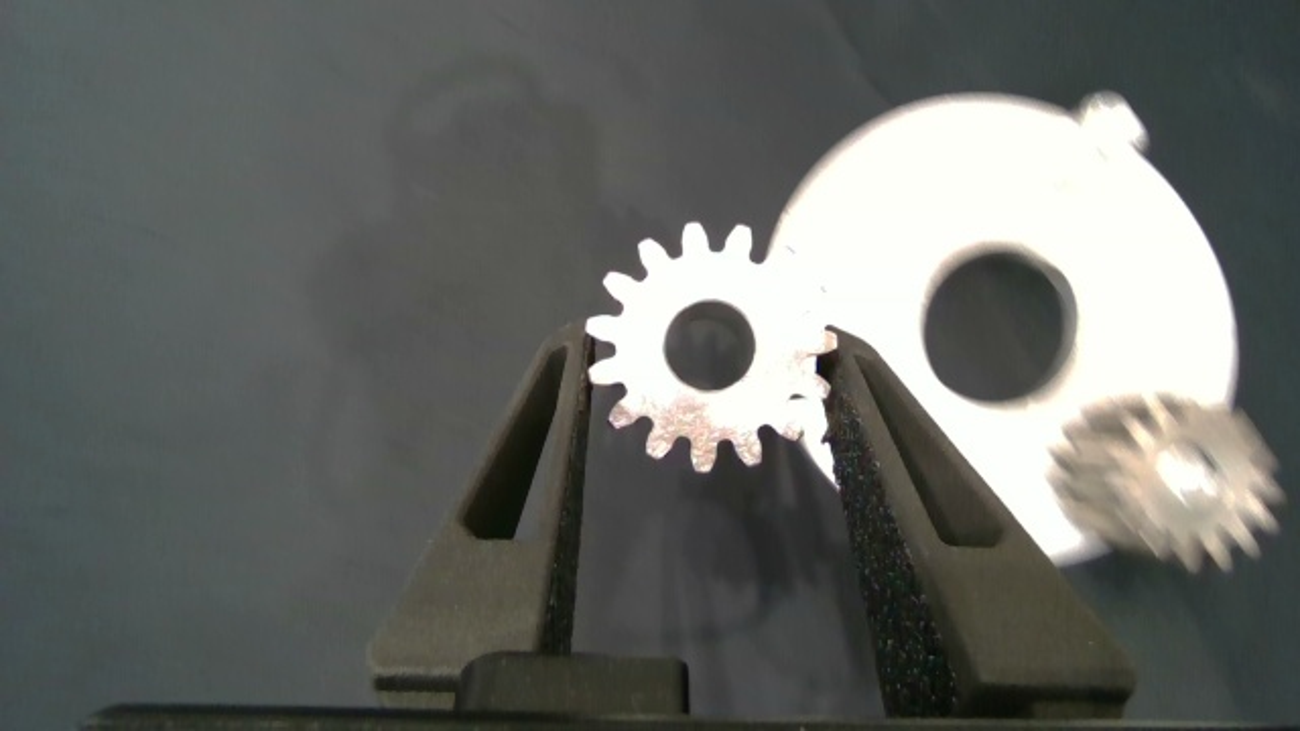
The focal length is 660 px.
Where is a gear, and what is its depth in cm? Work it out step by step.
Location: (716, 417)
Endpoints: (650, 416), (780, 269)
Size in pixels = sqrt((780 - 650)**2 + (416 - 269)**2) = 196 px
Real size ~ 3.2 cm
Distance from the camera = focal length * real size / size in pixels = 660 * 3.2 / 196 = 10.8 cm
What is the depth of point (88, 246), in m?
0.204
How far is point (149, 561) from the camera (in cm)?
19.5
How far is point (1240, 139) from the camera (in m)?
0.208
